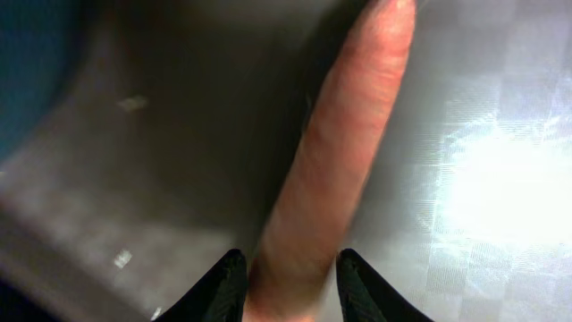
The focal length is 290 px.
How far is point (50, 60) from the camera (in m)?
0.098
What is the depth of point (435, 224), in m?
0.094
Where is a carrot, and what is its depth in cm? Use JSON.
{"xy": [318, 198], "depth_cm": 8.6}
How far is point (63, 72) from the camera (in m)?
0.100
